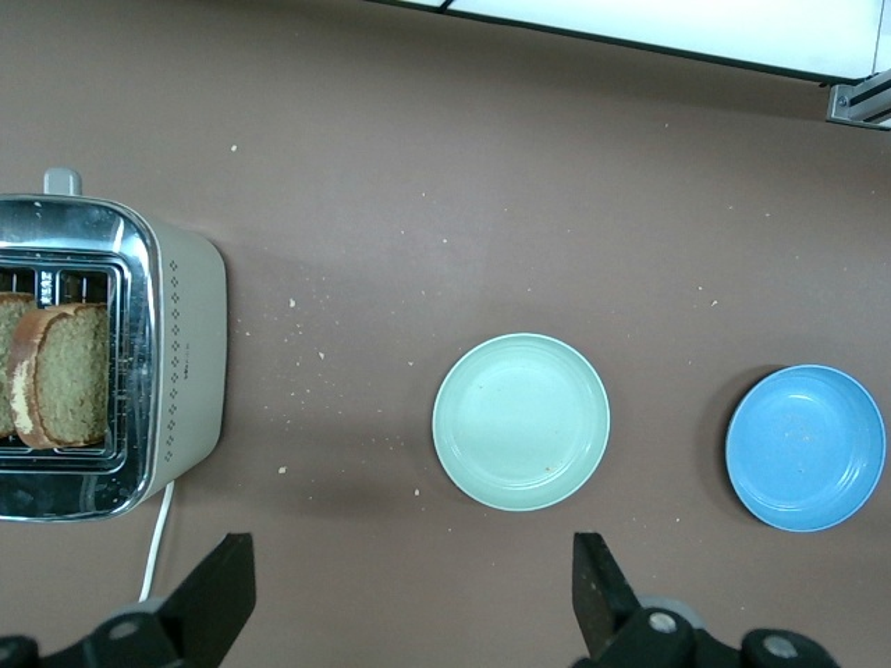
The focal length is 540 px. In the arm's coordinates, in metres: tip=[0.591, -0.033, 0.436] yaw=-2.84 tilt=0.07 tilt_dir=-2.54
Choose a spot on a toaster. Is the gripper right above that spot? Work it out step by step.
Toaster: pixel (132, 355)
Going straight down, the gripper lands at: (414, 369)
Gap right in the image: about -0.211 m
Gap up in the image: about 0.037 m
Image right, in the arm's axes = (cos(yaw), sin(yaw)) = (cos(-2.84), sin(-2.84)) = (-0.955, -0.297)
Image up, in the arm's axes = (-sin(yaw), cos(yaw)) = (0.297, -0.955)
Move = gap right * image right + gap up * image up = -0.211 * (-0.955, -0.297) + 0.037 * (0.297, -0.955) = (0.212, 0.027) m
Target = tip + move = (0.591, -0.033) + (0.212, 0.027) = (0.803, -0.006) m
Distance to move = sqrt(0.212^2 + 0.027^2) = 0.214 m
Lined up (within 0.02 m)? 0.214 >= 0.02, so no
